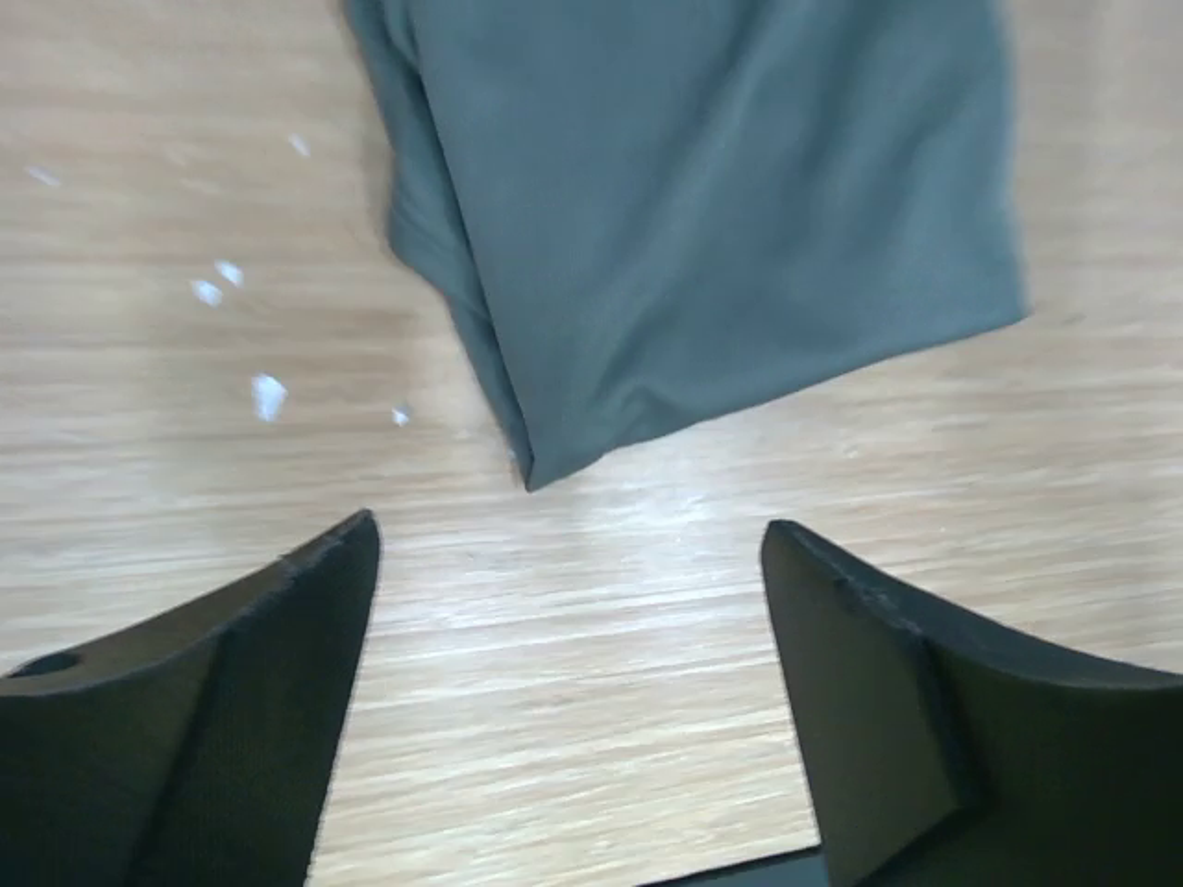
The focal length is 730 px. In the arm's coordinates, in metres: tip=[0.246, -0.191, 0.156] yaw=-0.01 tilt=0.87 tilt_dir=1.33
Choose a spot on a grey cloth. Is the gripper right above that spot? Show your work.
Grey cloth: at (679, 211)
Going straight down, the gripper lands at: (486, 480)
Offset right in the picture ~ 0.063 m
Offset up in the picture ~ 0.098 m
Picture right, in the arm's axes = (cos(yaw), sin(yaw)) = (cos(-0.01), sin(-0.01)) = (1.000, -0.010)
Picture up, in the arm's axes = (-sin(yaw), cos(yaw)) = (0.010, 1.000)
Move = offset right * picture right + offset up * picture up = 0.063 * (1.000, -0.010) + 0.098 * (0.010, 1.000) = (0.064, 0.097) m
Target = tip + move = (0.246, -0.191) + (0.064, 0.097) = (0.310, -0.094) m
Length of the move = sqrt(0.064**2 + 0.097**2) = 0.116 m
Lined up (within 0.02 m)? 0.116 >= 0.02, so no
